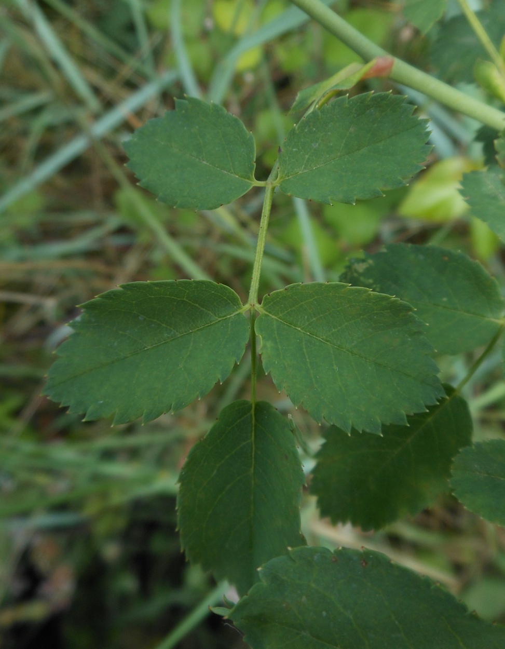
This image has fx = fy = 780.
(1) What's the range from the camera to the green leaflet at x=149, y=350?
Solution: 10.2cm
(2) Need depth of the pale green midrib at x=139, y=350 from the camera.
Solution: 10.2cm
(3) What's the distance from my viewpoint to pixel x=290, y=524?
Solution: 10.2cm
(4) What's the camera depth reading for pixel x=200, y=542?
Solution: 10.6cm
